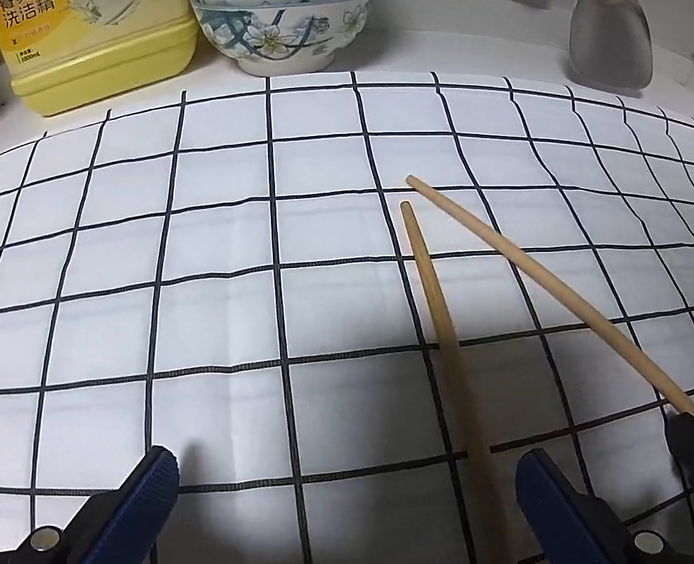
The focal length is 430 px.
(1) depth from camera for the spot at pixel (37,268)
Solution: 15.6 cm
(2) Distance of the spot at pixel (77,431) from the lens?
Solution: 11.8 cm
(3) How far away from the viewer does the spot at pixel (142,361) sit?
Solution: 13.4 cm
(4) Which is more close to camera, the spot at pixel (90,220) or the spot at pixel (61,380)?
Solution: the spot at pixel (61,380)
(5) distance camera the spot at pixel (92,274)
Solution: 15.5 cm
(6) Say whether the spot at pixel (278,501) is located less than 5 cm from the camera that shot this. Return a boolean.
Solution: false
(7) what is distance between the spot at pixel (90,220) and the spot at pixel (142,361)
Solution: 8.3 cm
